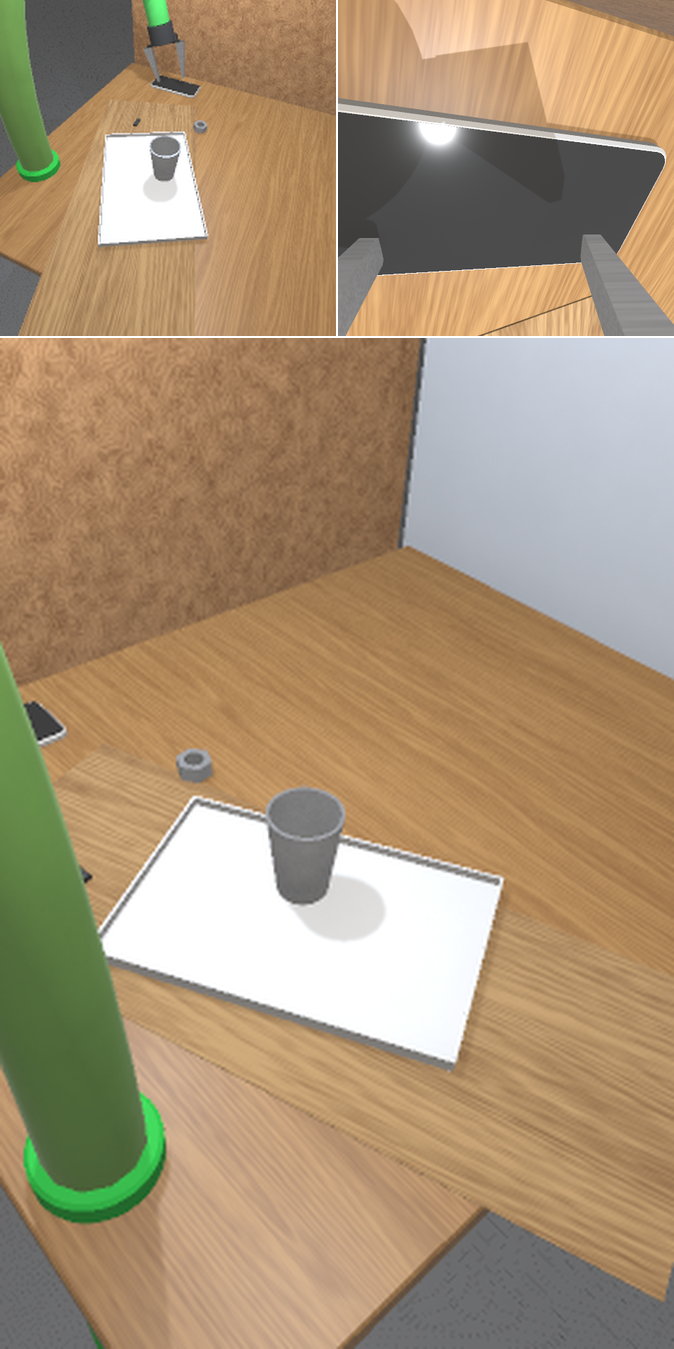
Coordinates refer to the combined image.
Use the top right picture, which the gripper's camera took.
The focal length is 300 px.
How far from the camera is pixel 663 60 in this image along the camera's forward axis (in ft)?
0.400

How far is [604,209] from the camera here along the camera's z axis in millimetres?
145

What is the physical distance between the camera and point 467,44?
0.098 metres

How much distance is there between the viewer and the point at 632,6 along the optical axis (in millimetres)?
383

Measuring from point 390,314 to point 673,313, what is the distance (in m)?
0.227

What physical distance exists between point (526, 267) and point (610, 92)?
10.0 cm

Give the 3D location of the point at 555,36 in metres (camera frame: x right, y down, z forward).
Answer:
(0.017, -0.046, 0.105)

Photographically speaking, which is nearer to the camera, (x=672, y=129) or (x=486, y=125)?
(x=486, y=125)

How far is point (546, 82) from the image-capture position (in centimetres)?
11.3

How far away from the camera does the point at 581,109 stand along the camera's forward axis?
123 mm

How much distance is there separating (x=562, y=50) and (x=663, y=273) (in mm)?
181

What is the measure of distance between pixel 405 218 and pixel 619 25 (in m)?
0.108

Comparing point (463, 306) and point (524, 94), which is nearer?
point (524, 94)

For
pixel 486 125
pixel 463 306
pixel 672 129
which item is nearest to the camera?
pixel 486 125

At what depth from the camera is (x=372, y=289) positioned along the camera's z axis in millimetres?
140

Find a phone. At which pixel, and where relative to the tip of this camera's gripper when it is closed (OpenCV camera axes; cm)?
(459, 187), offset (-0.9, -2.2, 0.5)

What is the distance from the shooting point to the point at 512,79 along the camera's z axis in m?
0.108

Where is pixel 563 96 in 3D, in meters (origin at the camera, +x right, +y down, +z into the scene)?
(0.023, -0.028, 0.118)
